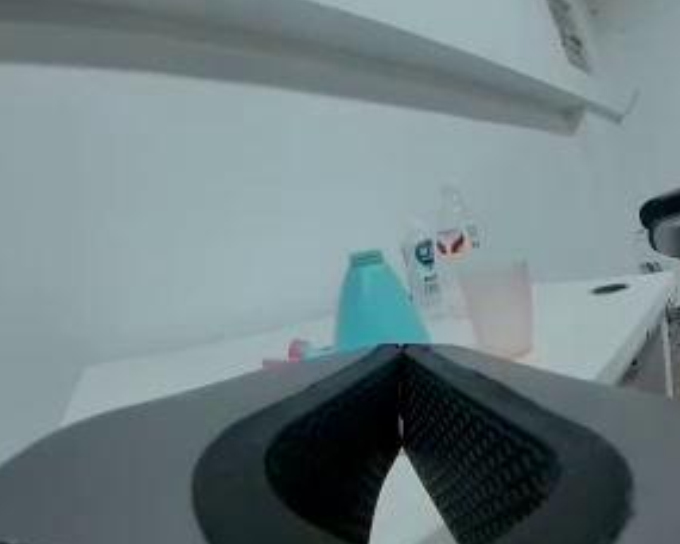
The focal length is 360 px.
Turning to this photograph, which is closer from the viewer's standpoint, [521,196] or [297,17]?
[297,17]

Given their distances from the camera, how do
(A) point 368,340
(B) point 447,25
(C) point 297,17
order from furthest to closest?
(B) point 447,25, (C) point 297,17, (A) point 368,340

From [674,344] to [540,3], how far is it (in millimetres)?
2081

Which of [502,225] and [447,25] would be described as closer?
[447,25]

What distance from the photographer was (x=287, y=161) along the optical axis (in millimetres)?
823

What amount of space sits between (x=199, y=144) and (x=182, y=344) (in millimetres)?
408

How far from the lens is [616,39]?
1.676 meters

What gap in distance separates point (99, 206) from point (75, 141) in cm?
13.5

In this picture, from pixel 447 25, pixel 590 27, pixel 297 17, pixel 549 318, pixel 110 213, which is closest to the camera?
pixel 549 318

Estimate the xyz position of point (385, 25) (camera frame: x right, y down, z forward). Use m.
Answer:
(0.104, -0.643, 0.790)

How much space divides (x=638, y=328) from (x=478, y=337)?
18.7cm

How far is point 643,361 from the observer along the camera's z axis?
50.2cm

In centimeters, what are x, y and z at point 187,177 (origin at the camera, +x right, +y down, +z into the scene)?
(-32.1, -18.2, 71.6)

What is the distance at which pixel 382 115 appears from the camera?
0.962 m

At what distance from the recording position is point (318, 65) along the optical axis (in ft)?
2.813

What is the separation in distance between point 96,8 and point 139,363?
726 mm

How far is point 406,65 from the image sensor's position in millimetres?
1007

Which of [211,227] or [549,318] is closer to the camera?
[549,318]

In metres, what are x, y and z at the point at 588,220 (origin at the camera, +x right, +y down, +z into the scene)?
(1.312, -0.216, 1.633)

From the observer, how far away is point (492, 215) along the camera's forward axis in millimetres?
1193

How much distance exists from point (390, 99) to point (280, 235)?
53.8 cm

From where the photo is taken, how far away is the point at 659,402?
0.217 ft

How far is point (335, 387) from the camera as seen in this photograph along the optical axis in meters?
0.093
